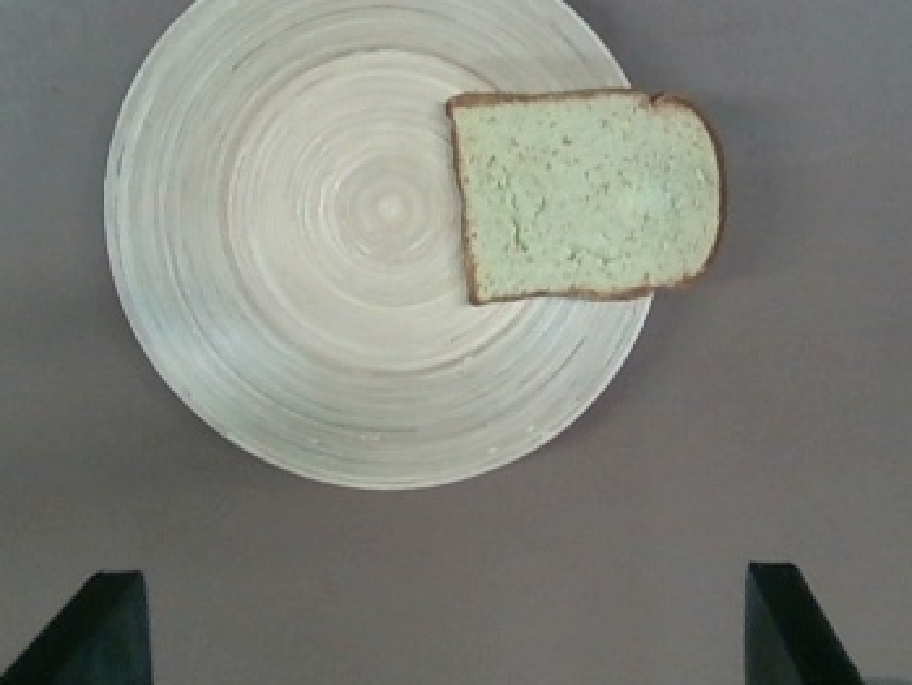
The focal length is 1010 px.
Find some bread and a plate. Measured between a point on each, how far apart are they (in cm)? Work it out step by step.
Bread: at (592, 191), depth ~ 52.6 cm
Plate: at (280, 186), depth ~ 56.9 cm
Gap in the image plane ~ 17.3 cm
Depth gap = 56.9 - 52.6 = 4.3 cm
Total distance = sqrt(gap in the image plane**2 + depth gap**2) = sqrt(17.3**2 + 4.3**2) = 17.8 cm
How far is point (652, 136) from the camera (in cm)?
51.1
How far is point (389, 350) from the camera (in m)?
0.579
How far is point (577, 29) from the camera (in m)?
0.531
